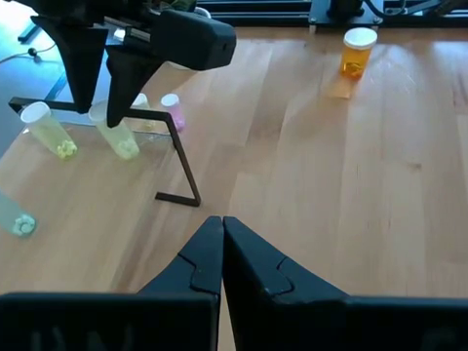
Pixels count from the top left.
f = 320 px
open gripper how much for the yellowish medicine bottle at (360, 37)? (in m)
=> 0.040 m
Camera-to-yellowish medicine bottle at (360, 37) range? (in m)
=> 0.475 m
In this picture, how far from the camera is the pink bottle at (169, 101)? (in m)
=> 0.484 m
